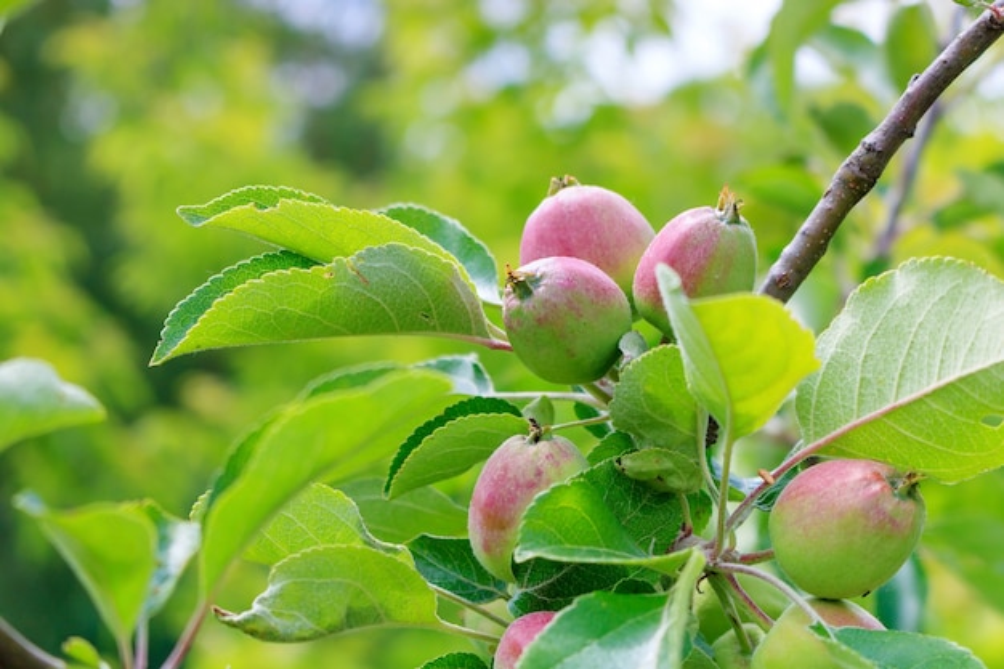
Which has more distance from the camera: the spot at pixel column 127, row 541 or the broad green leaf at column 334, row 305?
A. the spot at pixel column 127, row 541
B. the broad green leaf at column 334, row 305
B. the broad green leaf at column 334, row 305
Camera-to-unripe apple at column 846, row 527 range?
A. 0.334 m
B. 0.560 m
A. 0.334 m
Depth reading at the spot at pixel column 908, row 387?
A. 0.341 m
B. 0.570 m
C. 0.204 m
A. 0.341 m
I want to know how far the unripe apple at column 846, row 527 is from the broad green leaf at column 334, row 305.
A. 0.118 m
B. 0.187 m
A. 0.118 m
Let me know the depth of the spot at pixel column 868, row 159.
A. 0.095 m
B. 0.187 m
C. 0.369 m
C. 0.369 m
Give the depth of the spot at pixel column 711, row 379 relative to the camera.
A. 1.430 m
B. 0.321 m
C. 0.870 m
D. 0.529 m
B. 0.321 m
